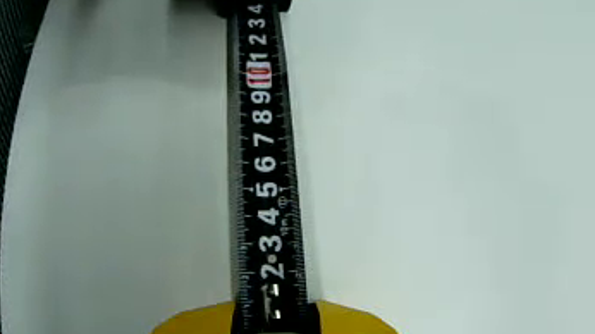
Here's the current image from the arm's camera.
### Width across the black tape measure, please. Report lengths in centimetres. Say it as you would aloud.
Two centimetres

